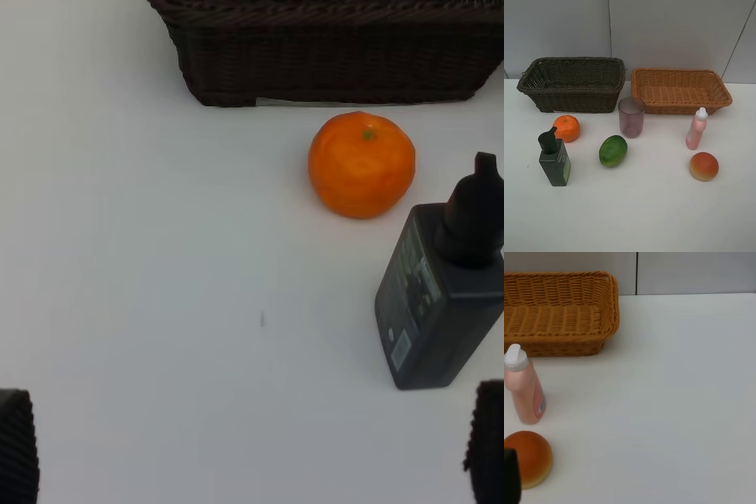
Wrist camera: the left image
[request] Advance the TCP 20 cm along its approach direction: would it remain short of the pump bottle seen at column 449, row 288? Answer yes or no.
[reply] no
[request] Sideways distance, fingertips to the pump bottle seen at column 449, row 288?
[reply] right: 10.4 cm
